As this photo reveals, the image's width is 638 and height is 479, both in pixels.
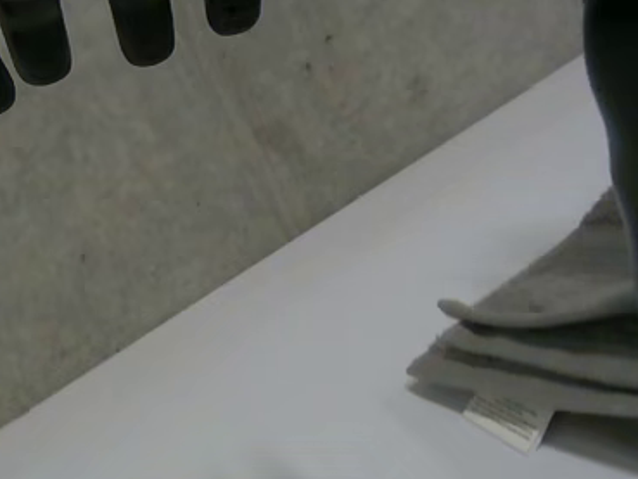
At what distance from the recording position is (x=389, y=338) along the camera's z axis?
1.422ft

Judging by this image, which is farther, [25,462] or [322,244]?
[322,244]

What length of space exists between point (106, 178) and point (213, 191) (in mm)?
111

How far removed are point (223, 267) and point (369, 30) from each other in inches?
12.10

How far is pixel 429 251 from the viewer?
537 millimetres

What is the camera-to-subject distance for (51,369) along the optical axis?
0.647 m

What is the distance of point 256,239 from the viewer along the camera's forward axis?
731 mm

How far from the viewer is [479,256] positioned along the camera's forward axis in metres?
0.484

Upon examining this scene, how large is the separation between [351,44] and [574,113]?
24.2 centimetres

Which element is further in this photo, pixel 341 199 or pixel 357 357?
pixel 341 199

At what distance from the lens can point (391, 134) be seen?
0.793 m

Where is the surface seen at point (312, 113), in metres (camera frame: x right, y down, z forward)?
(-0.009, -0.136, 0.750)

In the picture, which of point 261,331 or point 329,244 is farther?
point 329,244

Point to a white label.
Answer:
(505,421)

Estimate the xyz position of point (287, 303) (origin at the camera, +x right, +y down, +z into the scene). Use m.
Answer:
(-0.027, 0.055, 0.577)

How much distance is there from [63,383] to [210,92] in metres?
0.331

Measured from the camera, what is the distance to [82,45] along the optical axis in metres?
0.643

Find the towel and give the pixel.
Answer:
(564, 317)

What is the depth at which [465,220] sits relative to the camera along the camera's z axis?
0.560 m
